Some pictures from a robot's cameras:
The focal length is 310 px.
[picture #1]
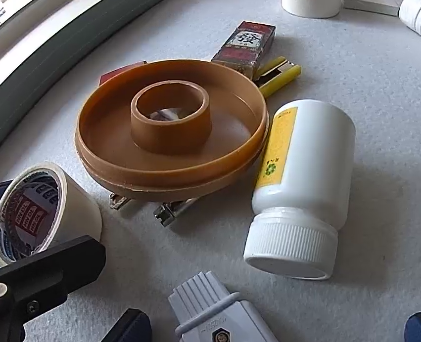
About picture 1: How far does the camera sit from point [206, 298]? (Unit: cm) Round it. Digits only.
10
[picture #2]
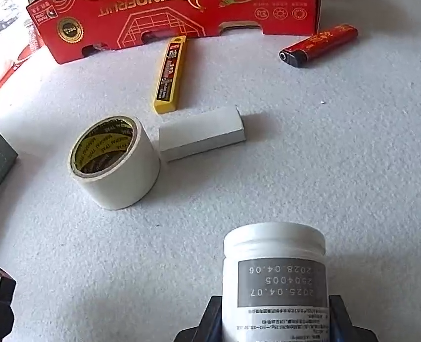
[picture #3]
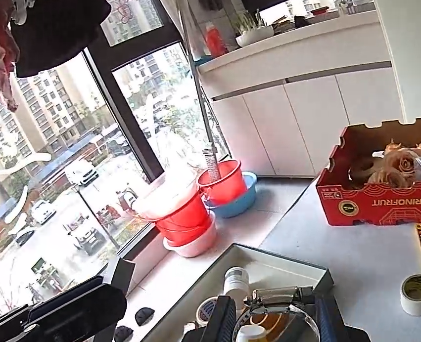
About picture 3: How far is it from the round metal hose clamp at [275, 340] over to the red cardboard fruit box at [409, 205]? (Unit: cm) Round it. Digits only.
29
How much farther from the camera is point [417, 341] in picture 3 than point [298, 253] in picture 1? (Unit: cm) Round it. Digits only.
16
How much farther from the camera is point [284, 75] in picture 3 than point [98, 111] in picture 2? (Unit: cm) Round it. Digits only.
116
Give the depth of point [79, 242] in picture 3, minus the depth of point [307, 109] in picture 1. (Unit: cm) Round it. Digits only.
147
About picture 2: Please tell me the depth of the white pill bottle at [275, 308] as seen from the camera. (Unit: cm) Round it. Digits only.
8
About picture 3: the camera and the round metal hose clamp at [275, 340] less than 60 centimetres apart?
yes
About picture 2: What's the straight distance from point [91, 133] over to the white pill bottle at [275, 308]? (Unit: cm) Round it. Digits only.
14
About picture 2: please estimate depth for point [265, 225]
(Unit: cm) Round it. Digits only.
10
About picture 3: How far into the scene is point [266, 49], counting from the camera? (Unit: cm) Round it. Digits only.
137
